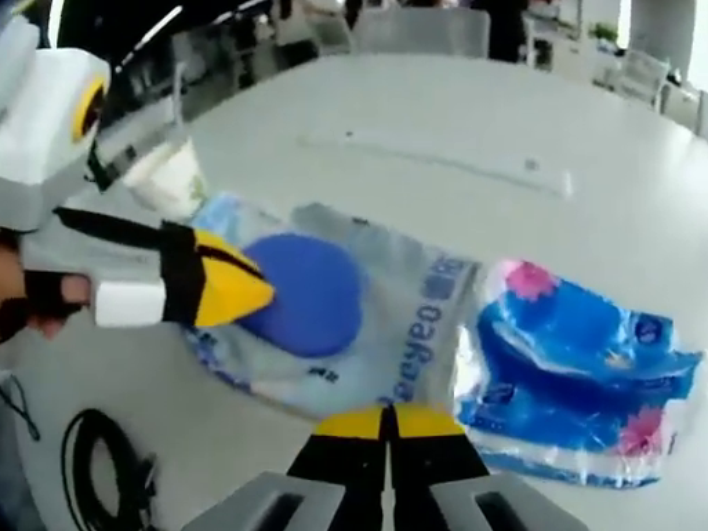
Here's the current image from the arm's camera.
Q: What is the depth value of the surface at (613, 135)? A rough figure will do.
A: 26 centimeters
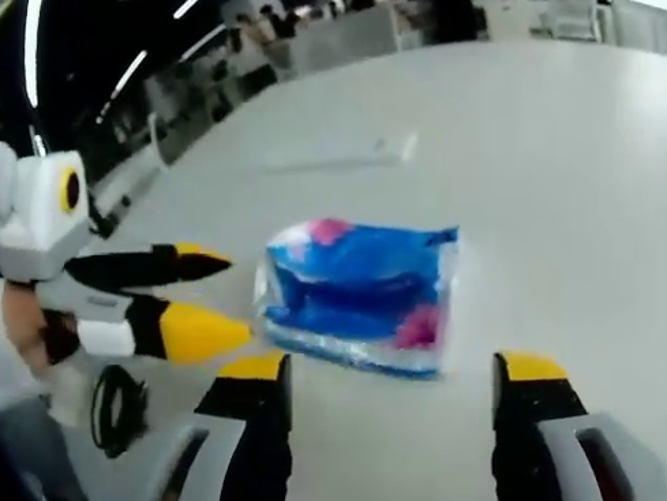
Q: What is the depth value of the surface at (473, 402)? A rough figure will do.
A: 12 centimeters
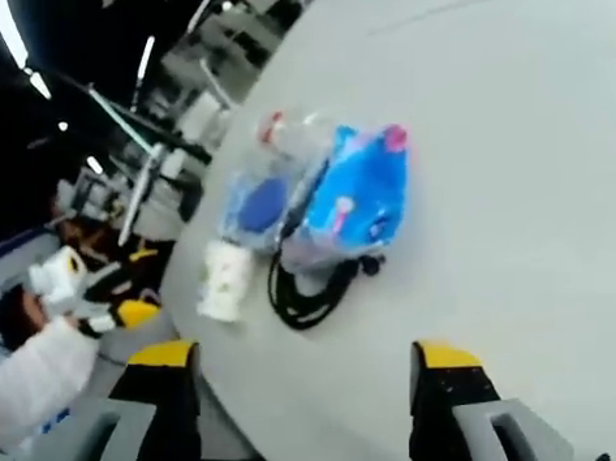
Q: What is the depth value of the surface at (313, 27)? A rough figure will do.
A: 59 centimeters
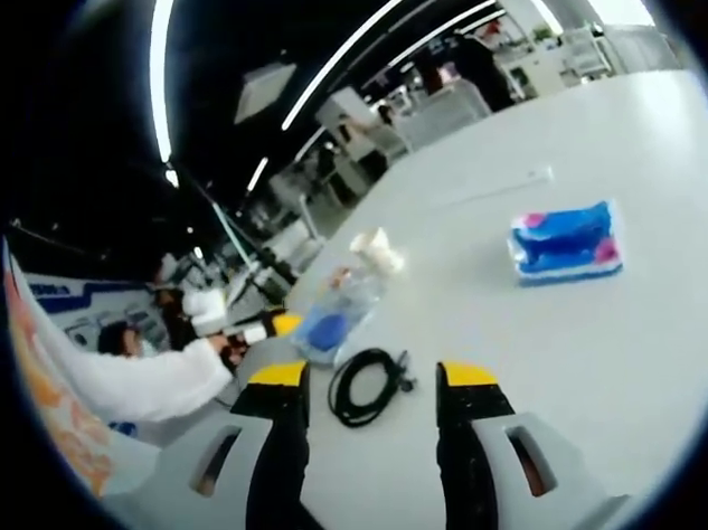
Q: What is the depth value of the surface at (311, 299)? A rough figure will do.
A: 61 centimeters
